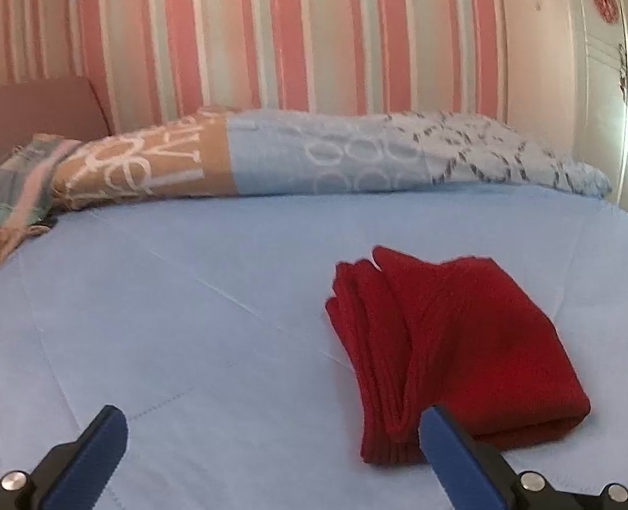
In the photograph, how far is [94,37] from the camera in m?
1.385

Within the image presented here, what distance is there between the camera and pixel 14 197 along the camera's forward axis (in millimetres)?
827

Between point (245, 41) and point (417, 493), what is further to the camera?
point (245, 41)

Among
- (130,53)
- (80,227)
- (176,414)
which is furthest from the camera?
(130,53)

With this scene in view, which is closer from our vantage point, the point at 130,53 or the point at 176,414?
the point at 176,414

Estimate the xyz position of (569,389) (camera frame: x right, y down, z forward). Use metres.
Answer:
(0.253, 0.117, 0.265)

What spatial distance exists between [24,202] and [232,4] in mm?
1310

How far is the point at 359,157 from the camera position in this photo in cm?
86.6

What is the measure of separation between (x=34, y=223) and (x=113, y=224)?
325 millimetres

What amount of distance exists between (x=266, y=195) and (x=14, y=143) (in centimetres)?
103.4

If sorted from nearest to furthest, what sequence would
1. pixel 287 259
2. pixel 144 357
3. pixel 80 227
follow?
pixel 144 357
pixel 287 259
pixel 80 227

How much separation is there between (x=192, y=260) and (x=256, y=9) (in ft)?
4.824

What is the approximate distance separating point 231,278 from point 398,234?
0.330 m

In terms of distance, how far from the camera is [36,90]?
1.083 metres

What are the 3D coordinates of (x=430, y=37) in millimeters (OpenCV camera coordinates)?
(618, -1117, 1520)

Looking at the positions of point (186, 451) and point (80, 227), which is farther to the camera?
point (80, 227)

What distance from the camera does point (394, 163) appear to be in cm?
86.8

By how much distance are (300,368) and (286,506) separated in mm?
166

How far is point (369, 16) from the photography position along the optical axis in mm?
1471

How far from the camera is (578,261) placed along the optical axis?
60.1cm

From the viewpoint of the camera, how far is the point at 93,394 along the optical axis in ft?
1.093

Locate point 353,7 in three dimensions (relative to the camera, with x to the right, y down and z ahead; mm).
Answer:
(230, -1218, 1450)

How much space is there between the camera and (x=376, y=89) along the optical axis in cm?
166.4
